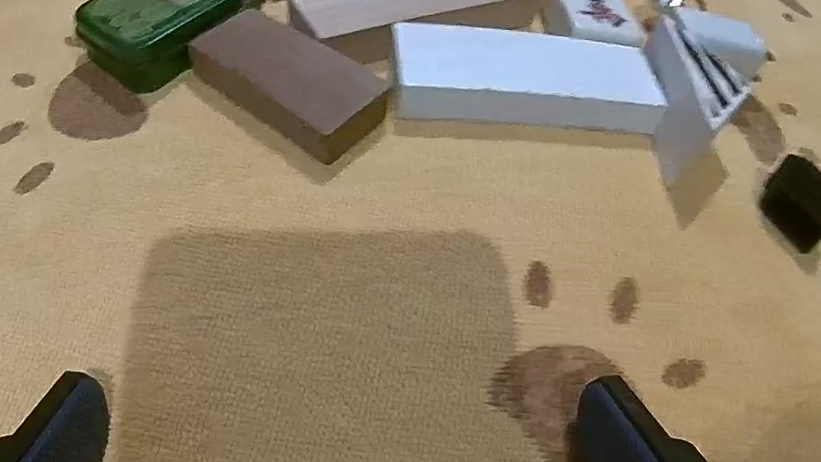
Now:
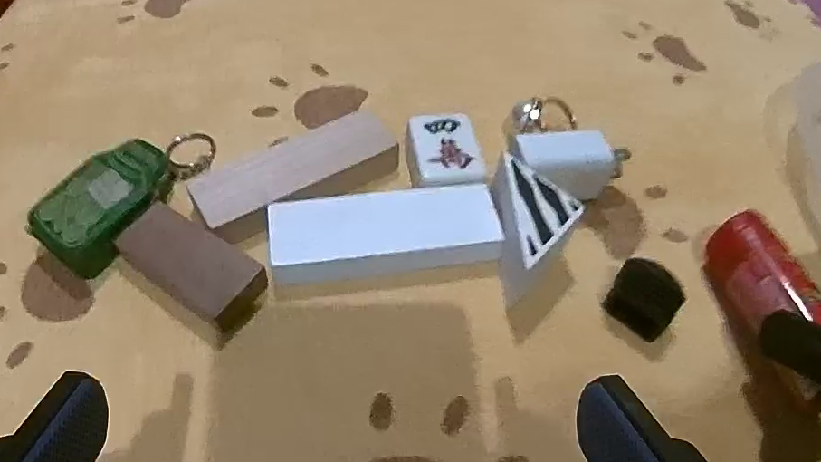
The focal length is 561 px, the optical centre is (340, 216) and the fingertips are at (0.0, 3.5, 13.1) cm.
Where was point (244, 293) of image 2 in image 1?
[368, 111]
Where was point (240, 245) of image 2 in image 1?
[358, 62]
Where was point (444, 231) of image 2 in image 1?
[602, 84]
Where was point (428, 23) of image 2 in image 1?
out of view
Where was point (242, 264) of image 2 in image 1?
[363, 79]
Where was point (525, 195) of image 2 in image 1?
[693, 59]
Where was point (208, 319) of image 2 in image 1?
[312, 141]
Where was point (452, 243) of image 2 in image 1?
[611, 97]
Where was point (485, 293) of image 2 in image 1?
[639, 166]
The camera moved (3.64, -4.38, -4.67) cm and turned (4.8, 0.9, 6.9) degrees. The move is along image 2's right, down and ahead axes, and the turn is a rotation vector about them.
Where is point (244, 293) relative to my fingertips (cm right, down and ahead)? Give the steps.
Match in image 1: (368, 111)
Lens distortion: small
With the camera's turn undone = (368, 111) rotated by (-4.8, -0.9, -6.9) degrees = (349, 157)
Disparity in y = 157 − 293 = -136 px
Pixels from centre = 157 − 216 = -59 px
Depth = (focal length × move down − pixels from centre × move ahead) / disparity = (561 × (-4.38) − (-59) × (-4.67)) / (-136) = (-2457.18 − 275.53) / (-136) = -2732.71 / (-136) = 20.1 cm
Right of the camera = (x − centre x) × depth / focal length = (244 − 340) × 20.1 / 561 = -3.4 cm
Down from the camera = (y − centre y) × depth / focal length = (293 − 216) × 20.1 / 561 = 2.8 cm
Offset = (right, down, depth) − fingertips = (-3.4, 2.8, 20.1) − (0.0, 3.5, 13.1) = (-3.4, -0.7, 7.0) cm
Between the fingers? no
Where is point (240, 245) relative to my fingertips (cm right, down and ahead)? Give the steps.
Match in image 1: (358, 62)
Lens distortion: small
With the camera's turn undone = (358, 62) rotated by (-4.8, -0.9, -6.9) degrees = (333, 111)
Disparity in y = 111 − 245 = -134 px
Pixels from centre = 111 − 216 = -105 px
Depth = (focal length × move down − pixels from centre × move ahead) / disparity = (561 × (-4.38) − (-105) × (-4.67)) / (-134) = (-2457.18 − 490.35) / (-134) = -2947.53 / (-134) = 22.0 cm
Right of the camera = (x − centre x) × depth / focal length = (240 − 340) × 22.0 / 561 = -3.9 cm
Down from the camera = (y − centre y) × depth / focal length = (245 − 216) × 22.0 / 561 = 1.1 cm
Offset = (right, down, depth) − fingertips = (-3.9, 1.1, 22.0) − (0.0, 3.5, 13.1) = (-3.9, -2.4, 8.9) cm
Between the fingers? no
